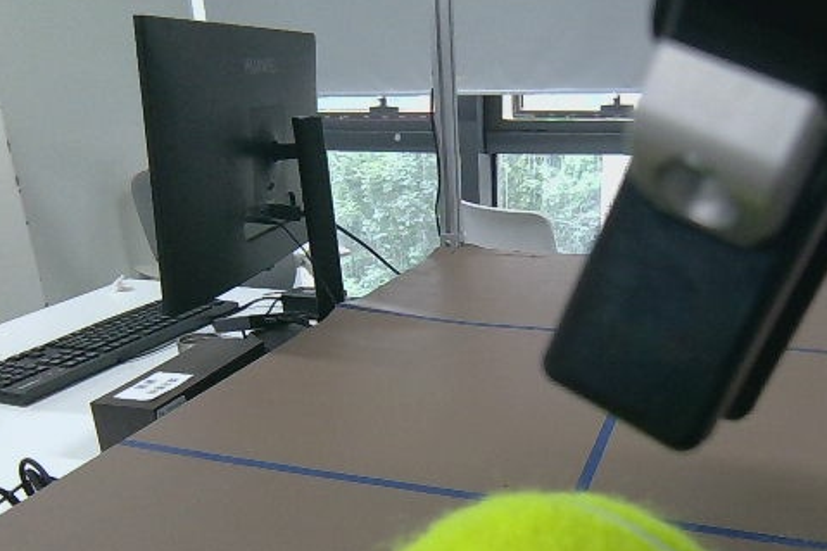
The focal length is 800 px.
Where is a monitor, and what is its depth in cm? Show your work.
Pixel: (239, 166)
Endpoints: (226, 25), (250, 277)
Apparent span = √((250 - 226)² + (277 - 25)²) = 253 px
Real span ≈ 30.7 cm
Depth = focal length × real span / apparent span = 800 × 30.7 / 253 = 97.1 cm
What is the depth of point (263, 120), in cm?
107.5
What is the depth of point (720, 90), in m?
0.119
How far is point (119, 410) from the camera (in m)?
0.853
